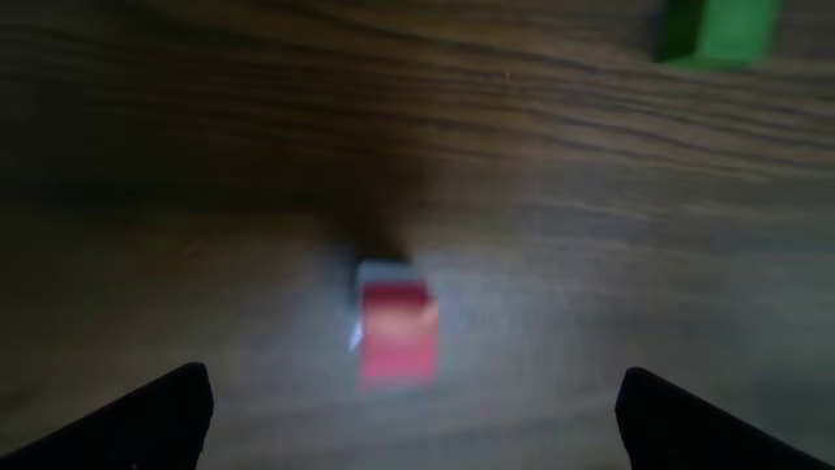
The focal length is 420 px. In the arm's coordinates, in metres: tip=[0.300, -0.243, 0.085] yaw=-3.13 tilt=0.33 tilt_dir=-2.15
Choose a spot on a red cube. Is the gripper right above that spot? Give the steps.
Red cube: at (395, 336)
Going straight down, the gripper lands at: (391, 314)
Gap right in the picture ≈ 0.001 m
Gap up in the picture ≈ -0.008 m
Picture right, in the arm's axes = (cos(yaw), sin(yaw)) = (cos(-3.13), sin(-3.13)) = (-1.000, -0.012)
Picture up, in the arm's axes = (-sin(yaw), cos(yaw)) = (0.012, -1.000)
Move = gap right · picture right + gap up · picture up = 0.001 · (-1.000, -0.012) + (-0.008) · (0.012, -1.000) = (-0.001, 0.008) m
Target = tip + move = (0.300, -0.243) + (-0.001, 0.008) = (0.299, -0.235) m
Distance to move = √((-0.001)² + 0.008²) = 0.008 m
Lined up (within 0.02 m)? 0.008 < 0.02, so yes
